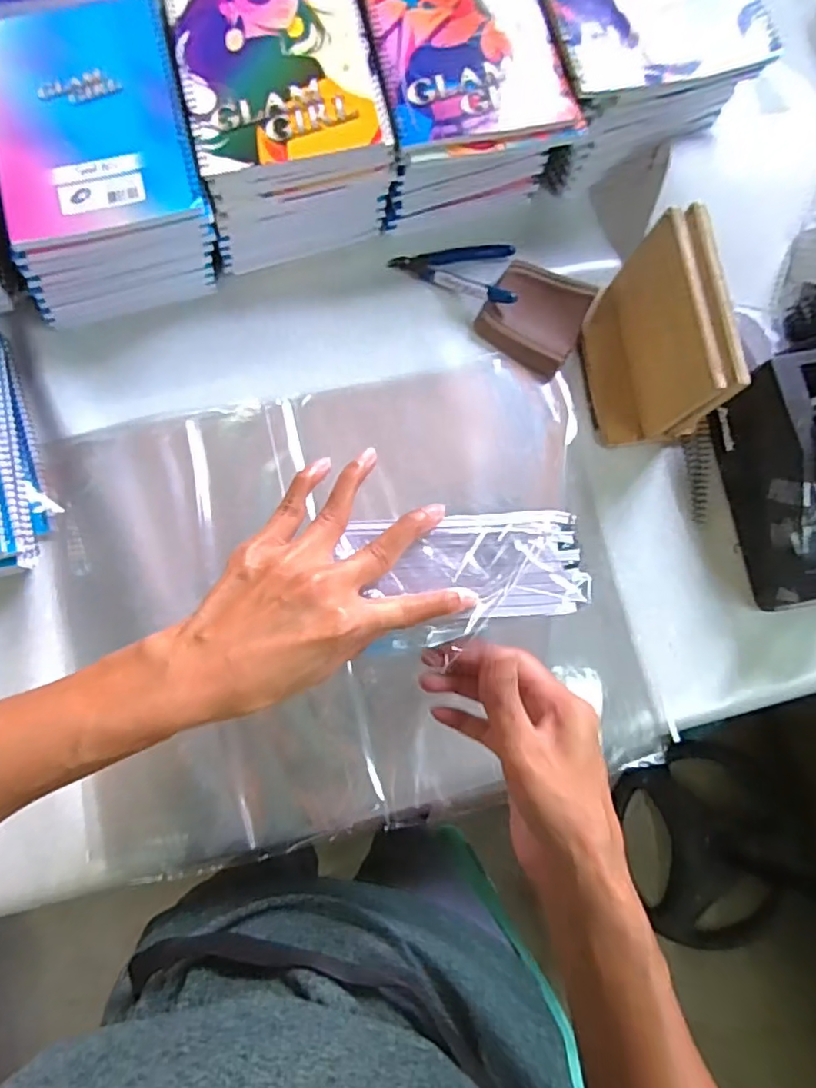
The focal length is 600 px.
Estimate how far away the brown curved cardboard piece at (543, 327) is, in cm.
57.3
